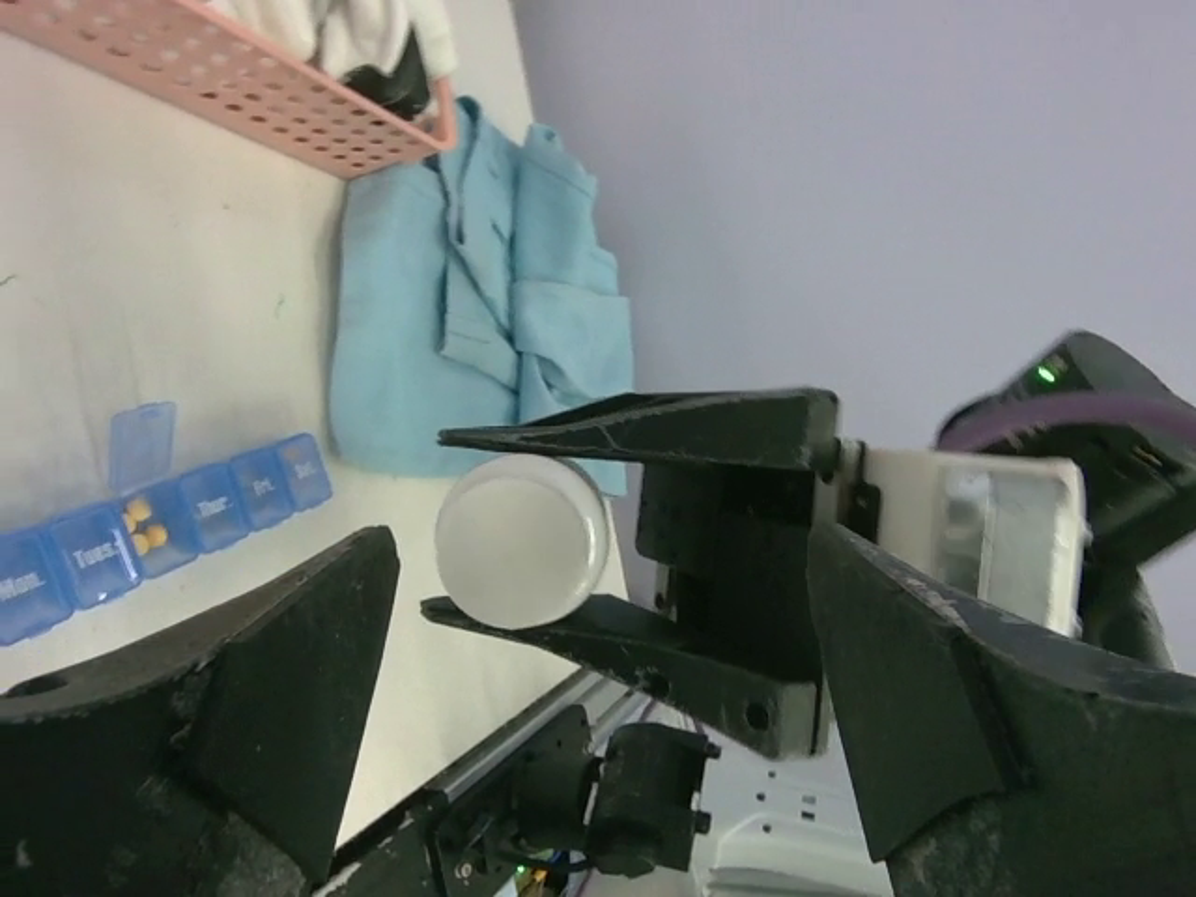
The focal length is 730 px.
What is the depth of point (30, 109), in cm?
32.1
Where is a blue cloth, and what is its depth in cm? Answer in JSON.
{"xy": [483, 316], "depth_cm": 57.4}
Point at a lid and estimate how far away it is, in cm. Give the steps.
Position in the image: (139, 434)
Edge pixels: (109, 448), (170, 448)
Span in the image = 170 - 109 = 61 px
Physical span ≈ 2.5 cm
Distance from the camera = focal length · physical span / span in the image = 730 · 2.5 / 61 = 29.9 cm
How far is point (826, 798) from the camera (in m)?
0.440
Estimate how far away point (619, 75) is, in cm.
76.0
